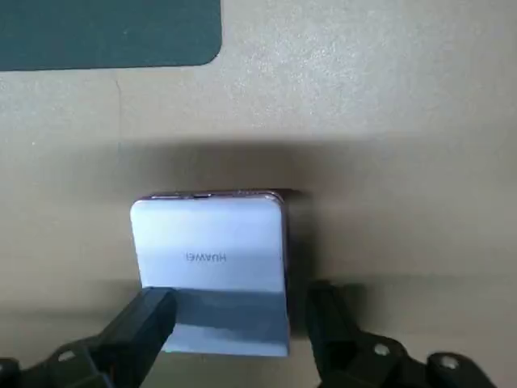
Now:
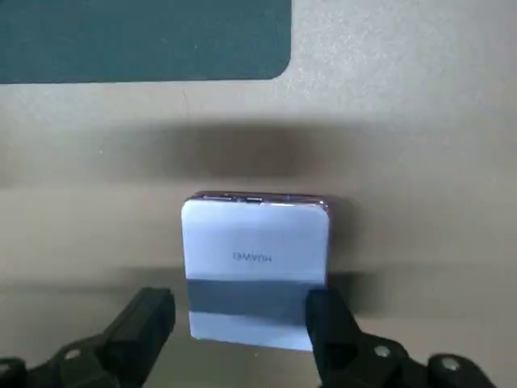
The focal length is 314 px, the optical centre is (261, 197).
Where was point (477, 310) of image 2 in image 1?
[429, 309]
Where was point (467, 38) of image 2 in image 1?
[398, 21]
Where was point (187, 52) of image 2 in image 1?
[118, 38]
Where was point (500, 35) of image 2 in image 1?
[430, 19]
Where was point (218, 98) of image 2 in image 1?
[151, 85]
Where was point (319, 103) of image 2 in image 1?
[253, 90]
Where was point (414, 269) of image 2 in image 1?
[362, 265]
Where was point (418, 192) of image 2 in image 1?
[361, 182]
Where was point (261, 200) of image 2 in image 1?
moved
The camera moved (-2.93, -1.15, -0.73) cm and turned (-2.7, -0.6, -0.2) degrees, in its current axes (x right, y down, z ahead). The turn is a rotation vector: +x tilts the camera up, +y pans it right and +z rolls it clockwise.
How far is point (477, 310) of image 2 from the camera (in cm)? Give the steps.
Same point in image 1: (429, 309)
Lens distortion: small
Corrected for the turn = (429, 309) rotated by (2.7, 0.6, 0.2) degrees = (430, 294)
Disparity in x = 430 − 477 = -47 px
Pixels from centre = 430 − 261 = 169 px
Depth = (focal length × move right − pixels from centre × move ahead) ÷ disparity = (314 × (-2.93) − 169 × (-0.73)) ÷ (-47) = (-920.02 − (-123.37)) ÷ (-47) = -796.65 ÷ (-47) = 16.9 cm
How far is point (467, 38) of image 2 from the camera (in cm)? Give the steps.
Same point in image 1: (398, 21)
Lens distortion: small
Corrected for the turn = (398, 21) rotated by (2.7, 0.6, 0.2) degrees = (407, 1)
Disparity in x = 407 − 467 = -60 px
Pixels from centre = 407 − 261 = 146 px
Depth = (focal length × move right − pixels from centre × move ahead) ÷ disparity = (314 × (-2.93) − 146 × (-0.73)) ÷ (-60) = (-920.02 − (-106.58)) ÷ (-60) = -813.44 ÷ (-60) = 13.6 cm
